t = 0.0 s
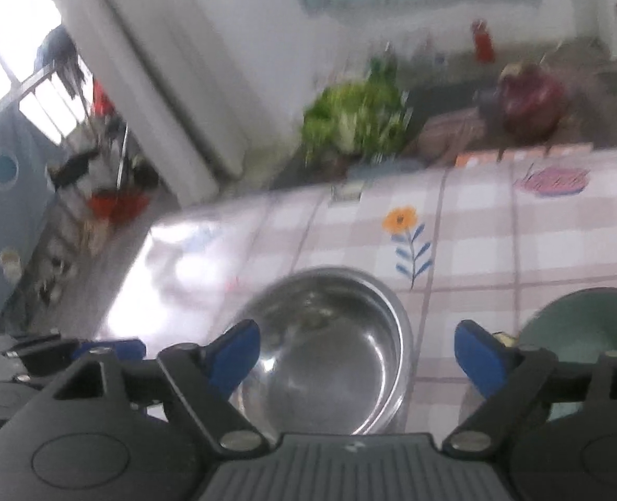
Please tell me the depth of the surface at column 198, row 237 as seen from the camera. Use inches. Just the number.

21.4

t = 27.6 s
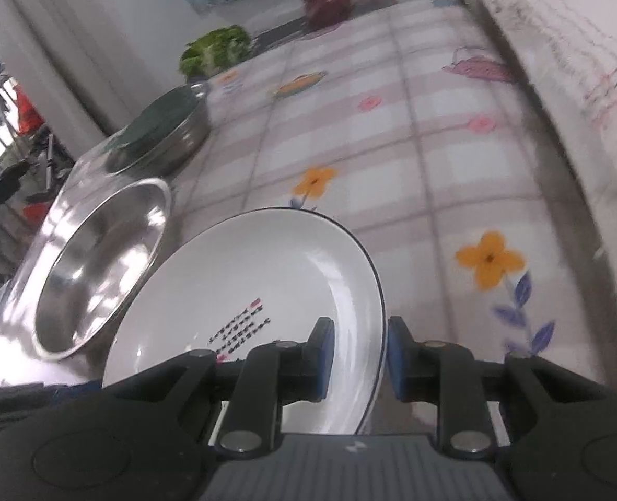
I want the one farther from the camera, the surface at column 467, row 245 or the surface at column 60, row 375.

surface at column 60, row 375

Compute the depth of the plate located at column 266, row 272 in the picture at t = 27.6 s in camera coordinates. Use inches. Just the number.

8.5

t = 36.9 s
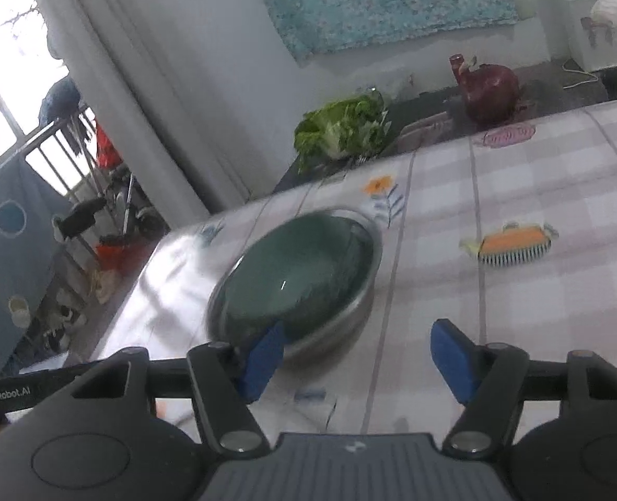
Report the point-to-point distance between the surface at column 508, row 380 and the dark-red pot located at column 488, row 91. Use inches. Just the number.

21.4

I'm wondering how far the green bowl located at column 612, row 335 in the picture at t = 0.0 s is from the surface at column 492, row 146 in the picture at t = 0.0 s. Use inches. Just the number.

14.2

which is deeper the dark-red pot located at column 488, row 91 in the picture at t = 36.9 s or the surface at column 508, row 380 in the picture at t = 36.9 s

dark-red pot located at column 488, row 91 in the picture at t = 36.9 s

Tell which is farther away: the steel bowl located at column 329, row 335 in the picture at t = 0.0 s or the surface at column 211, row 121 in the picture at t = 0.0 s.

surface at column 211, row 121 in the picture at t = 0.0 s

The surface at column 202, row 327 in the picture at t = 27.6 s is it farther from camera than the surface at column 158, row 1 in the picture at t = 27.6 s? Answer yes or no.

no

